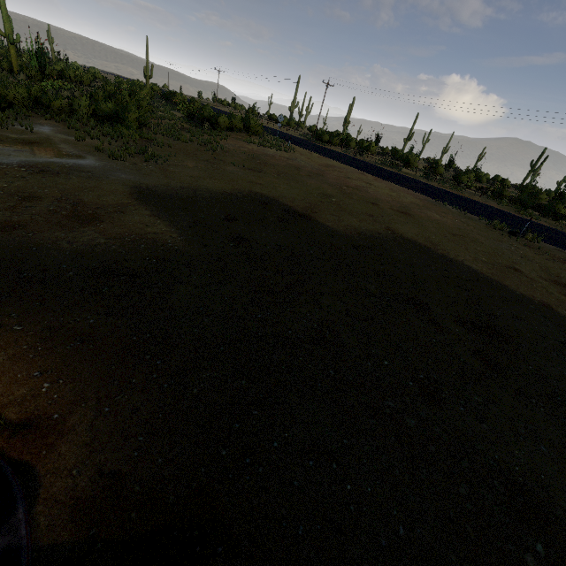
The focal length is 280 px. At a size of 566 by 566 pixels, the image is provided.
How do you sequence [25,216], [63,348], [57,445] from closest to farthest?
[57,445], [63,348], [25,216]

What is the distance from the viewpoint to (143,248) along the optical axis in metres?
6.19

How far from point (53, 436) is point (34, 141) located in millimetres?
14580

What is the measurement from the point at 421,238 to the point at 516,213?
20137 mm

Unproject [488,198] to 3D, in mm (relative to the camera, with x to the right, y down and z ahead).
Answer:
(21445, -8809, 29516)

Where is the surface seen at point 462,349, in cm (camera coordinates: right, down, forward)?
(357, 133, 565)

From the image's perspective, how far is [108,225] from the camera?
6.86 metres

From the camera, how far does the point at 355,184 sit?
19219mm

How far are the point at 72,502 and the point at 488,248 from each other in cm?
1543

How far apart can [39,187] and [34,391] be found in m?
7.42

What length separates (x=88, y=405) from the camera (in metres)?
3.06

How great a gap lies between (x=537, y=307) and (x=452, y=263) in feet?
8.77

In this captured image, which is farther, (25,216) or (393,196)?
(393,196)

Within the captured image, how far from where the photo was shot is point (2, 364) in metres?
3.24

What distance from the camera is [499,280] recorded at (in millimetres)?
9586

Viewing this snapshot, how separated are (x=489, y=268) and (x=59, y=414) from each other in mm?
12599

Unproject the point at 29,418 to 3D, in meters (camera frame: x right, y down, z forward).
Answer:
(-2.53, 1.35, 2.82)

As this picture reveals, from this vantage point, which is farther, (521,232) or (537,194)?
(537,194)

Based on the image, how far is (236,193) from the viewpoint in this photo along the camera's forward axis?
38.4 feet

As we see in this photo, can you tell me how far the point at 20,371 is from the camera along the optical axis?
323 cm

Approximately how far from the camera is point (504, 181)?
2088 inches

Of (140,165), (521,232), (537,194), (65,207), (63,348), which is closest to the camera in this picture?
(63,348)

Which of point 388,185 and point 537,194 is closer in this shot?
point 388,185
